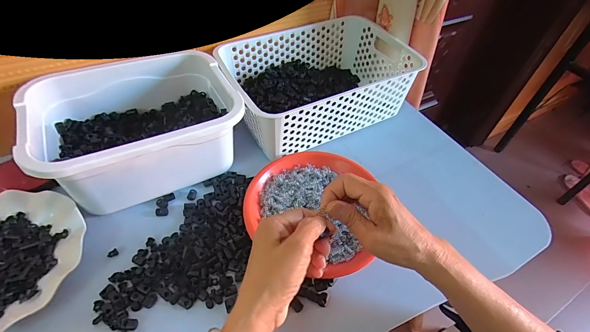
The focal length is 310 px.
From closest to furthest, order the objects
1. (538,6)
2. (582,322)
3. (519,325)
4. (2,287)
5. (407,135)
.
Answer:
(519,325)
(2,287)
(407,135)
(538,6)
(582,322)

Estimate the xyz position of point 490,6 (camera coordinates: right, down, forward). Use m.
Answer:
(0.704, -0.573, 1.099)

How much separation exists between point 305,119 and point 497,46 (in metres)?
1.13

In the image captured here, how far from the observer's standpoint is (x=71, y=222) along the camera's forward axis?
389 mm

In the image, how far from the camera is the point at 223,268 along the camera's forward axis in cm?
38.1

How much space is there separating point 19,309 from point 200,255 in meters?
0.18

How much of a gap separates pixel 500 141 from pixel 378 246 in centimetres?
140.8

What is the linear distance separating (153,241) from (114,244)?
4.5 centimetres

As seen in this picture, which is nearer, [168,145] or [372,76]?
[168,145]

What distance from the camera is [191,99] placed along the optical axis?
1.675ft

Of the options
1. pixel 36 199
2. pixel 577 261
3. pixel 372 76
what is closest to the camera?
pixel 36 199

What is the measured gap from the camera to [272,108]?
512 mm

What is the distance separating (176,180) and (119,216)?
8.4cm

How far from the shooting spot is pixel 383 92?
19.48 inches

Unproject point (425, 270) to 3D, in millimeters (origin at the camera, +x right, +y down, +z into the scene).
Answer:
(130, 104, 308)

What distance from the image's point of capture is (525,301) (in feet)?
4.67

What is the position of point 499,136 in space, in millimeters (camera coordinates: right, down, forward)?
(927, -134, 1385)

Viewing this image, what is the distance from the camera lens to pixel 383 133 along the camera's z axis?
53.9 cm

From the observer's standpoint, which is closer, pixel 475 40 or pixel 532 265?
pixel 475 40

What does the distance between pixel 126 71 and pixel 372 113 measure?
390 mm

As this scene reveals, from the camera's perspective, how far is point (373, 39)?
0.58 meters

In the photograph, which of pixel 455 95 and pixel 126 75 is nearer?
pixel 126 75

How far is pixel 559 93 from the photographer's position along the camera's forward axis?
54.00 inches
